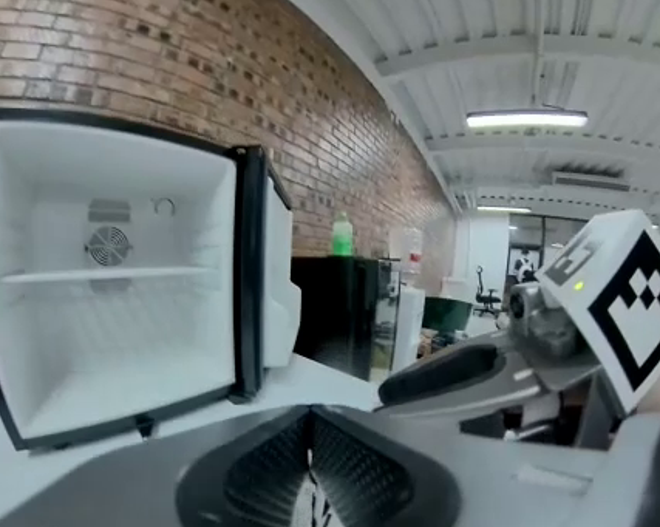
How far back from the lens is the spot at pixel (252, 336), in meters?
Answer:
0.383
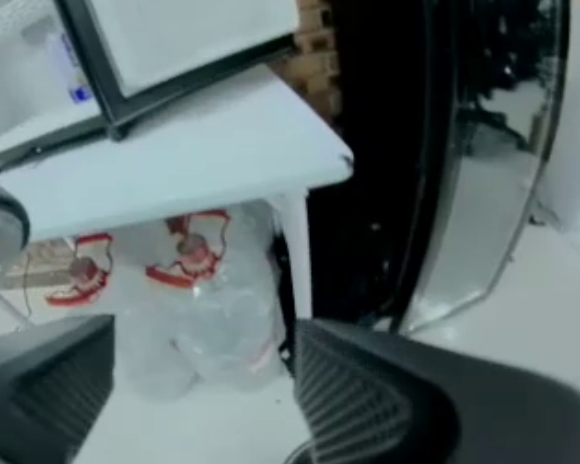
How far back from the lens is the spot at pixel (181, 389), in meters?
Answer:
0.743
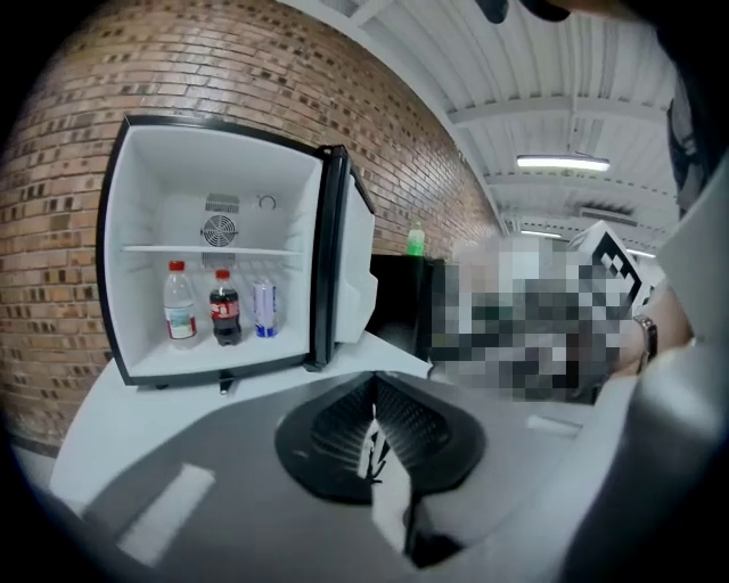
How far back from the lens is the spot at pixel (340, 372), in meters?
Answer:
0.380
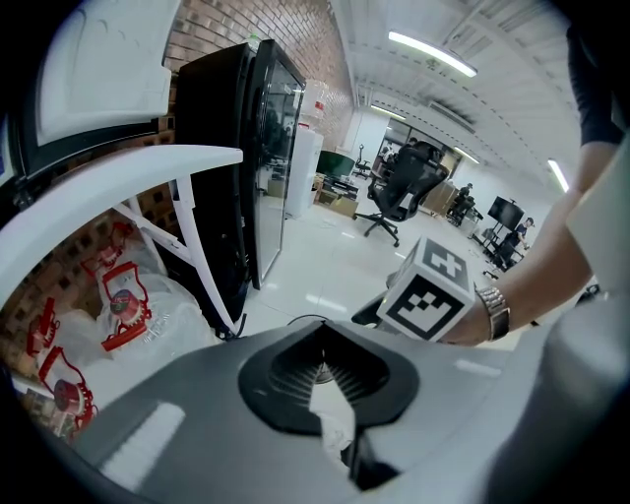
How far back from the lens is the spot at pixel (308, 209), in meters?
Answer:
1.780
